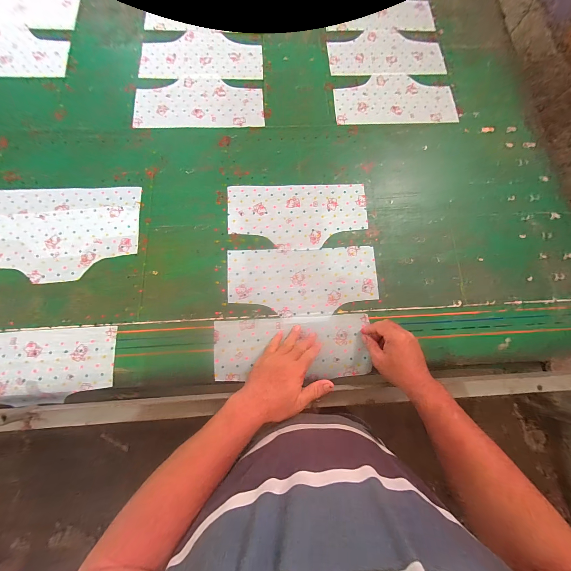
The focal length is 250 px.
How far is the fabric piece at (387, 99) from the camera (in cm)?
68.5
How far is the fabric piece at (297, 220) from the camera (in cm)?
59.0
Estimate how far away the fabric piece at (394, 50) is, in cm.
72.5
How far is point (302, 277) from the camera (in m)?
0.550
